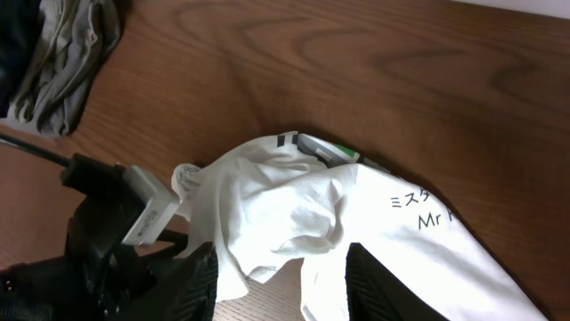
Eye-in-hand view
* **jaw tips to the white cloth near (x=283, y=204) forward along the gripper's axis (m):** 0.160
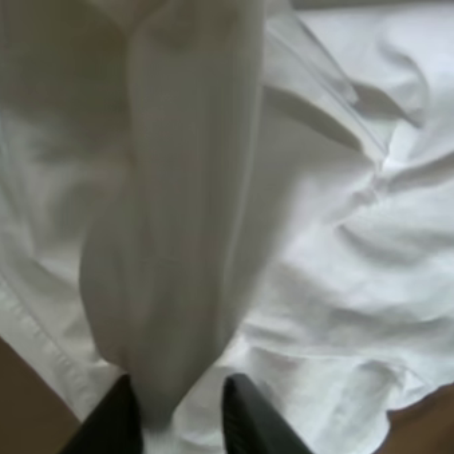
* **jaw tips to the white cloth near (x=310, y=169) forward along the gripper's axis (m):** 0.101
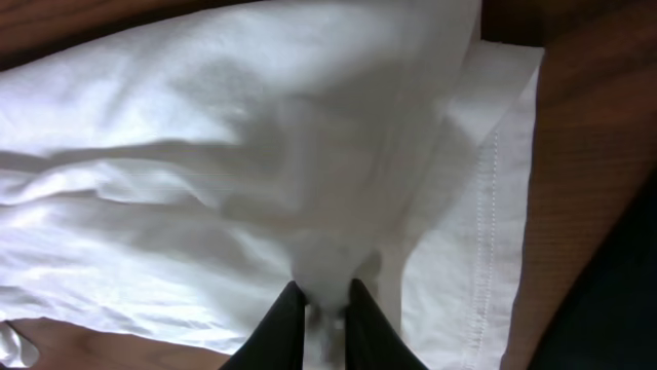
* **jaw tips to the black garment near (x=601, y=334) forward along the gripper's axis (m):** 0.051
